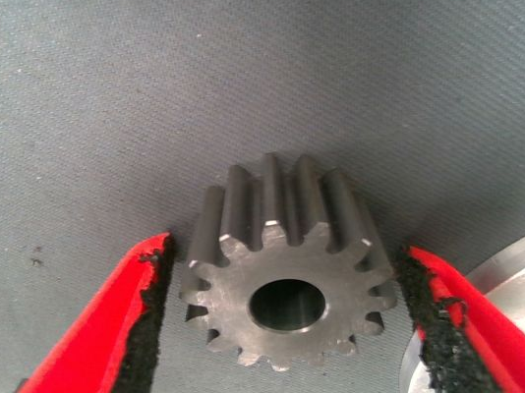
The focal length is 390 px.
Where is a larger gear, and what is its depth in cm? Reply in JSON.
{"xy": [287, 274], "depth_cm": 7.3}
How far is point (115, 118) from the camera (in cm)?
8.3
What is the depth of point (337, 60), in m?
0.077
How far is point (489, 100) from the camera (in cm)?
8.1
